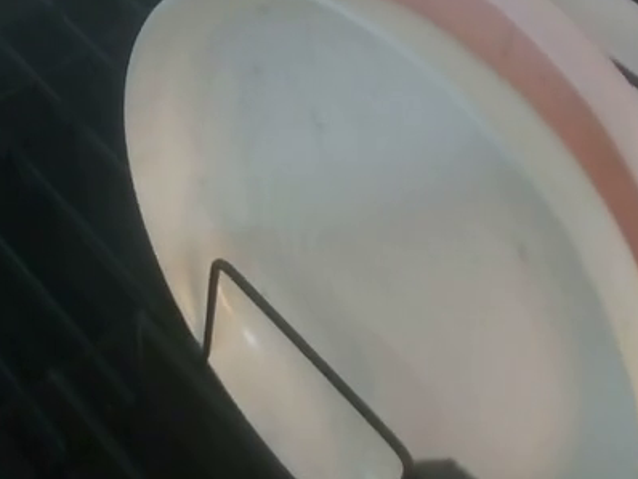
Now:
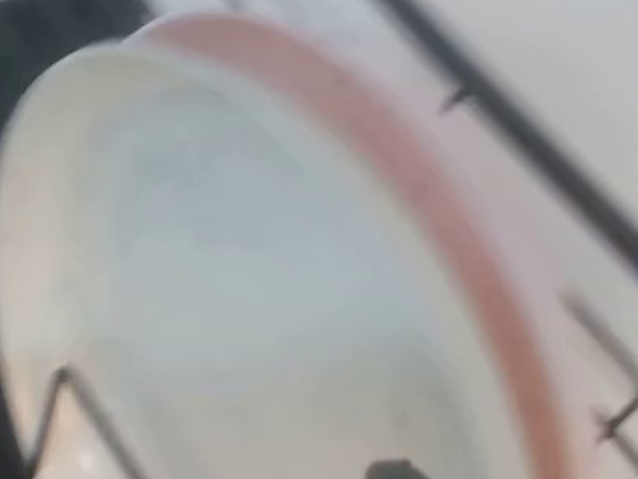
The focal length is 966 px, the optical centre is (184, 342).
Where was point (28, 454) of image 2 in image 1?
[200, 340]
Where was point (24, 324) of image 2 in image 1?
[174, 229]
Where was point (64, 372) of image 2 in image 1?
[218, 265]
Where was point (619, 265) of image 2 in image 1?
out of view
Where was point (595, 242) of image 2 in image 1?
out of view
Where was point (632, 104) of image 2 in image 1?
out of view
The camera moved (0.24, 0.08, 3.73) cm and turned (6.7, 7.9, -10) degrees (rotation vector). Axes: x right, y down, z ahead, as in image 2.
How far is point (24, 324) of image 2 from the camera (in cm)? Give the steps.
Same point in image 1: (174, 229)
Lens distortion: small
Without the rotation = (174, 229) rotated by (-6.7, -7.9, 10) degrees = (51, 330)
Disparity in x = 51 − 24 = 27 px
Pixels from centre = 51 − 184 = -133 px
Depth = (focal length × move right − pixels from centre × move ahead) / disparity = (966 × 0.24 − (-133) × 3.73) / 27 = (231.84 − (-496.09)) / 27 = 727.93 / 27 = 27.0 cm
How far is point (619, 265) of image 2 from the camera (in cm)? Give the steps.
Same point in image 1: out of view, so can't triangulate
Depth ≈ 28.1 cm
